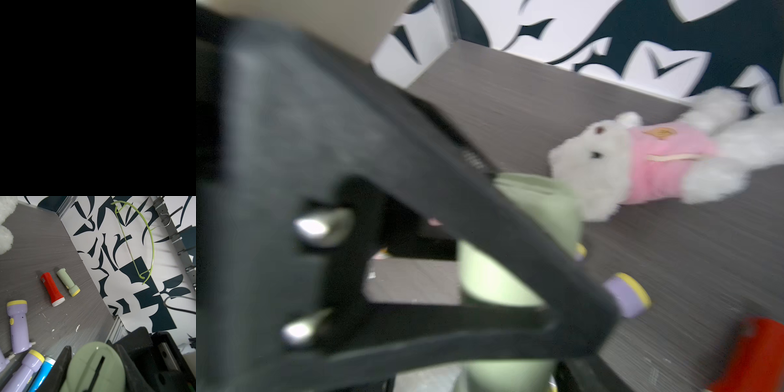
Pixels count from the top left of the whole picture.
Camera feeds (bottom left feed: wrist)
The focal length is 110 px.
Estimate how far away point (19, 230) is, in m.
0.426
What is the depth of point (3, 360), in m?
0.235
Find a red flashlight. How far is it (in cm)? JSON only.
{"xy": [52, 289], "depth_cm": 39.5}
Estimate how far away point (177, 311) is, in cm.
59.4
